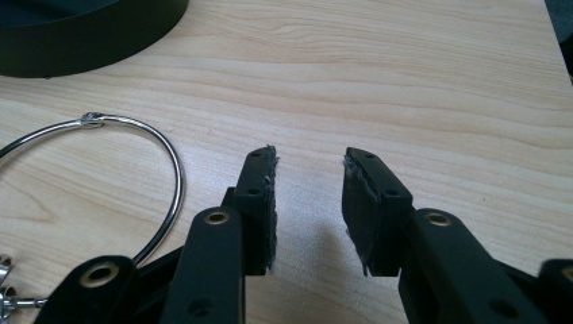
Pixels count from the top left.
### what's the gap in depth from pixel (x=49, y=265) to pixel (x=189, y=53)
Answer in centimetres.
6.4

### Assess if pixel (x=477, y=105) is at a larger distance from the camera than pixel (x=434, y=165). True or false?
True

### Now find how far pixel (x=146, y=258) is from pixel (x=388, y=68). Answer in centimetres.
15.8

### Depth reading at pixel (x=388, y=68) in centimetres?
17.2

